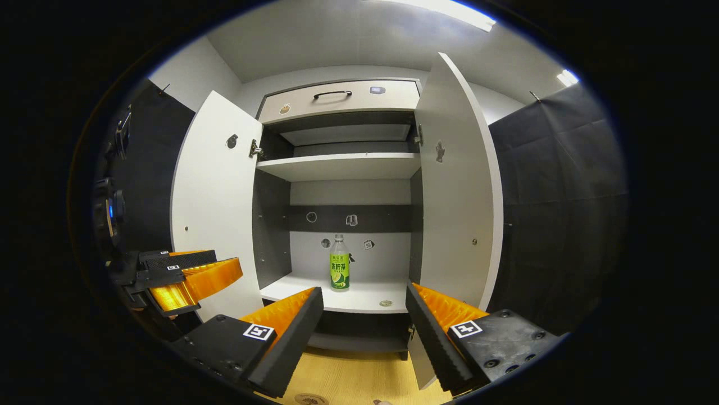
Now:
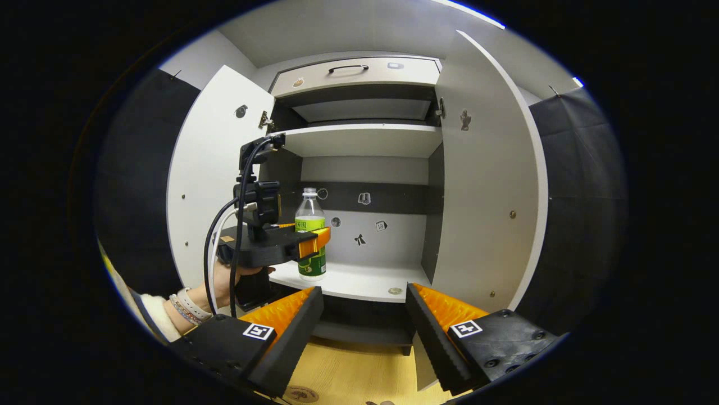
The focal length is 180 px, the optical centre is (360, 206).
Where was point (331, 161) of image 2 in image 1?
[318, 185]
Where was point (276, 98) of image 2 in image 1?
[264, 125]
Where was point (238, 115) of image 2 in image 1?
[229, 145]
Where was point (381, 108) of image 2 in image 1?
[364, 133]
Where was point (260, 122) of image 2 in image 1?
[250, 151]
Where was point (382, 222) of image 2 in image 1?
[370, 241]
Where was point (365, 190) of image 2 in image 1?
[352, 212]
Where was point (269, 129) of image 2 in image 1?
[259, 157]
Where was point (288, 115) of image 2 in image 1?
[276, 140]
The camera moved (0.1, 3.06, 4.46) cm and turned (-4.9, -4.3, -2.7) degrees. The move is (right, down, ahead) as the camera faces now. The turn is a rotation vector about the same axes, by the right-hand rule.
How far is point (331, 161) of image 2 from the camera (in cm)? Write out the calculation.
Same point in image 1: (318, 185)
Lens distortion: too large to triangulate
Depth ≈ 66.2 cm
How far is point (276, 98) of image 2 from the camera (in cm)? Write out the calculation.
Same point in image 1: (264, 125)
Lens distortion: too large to triangulate
Depth ≈ 43.1 cm
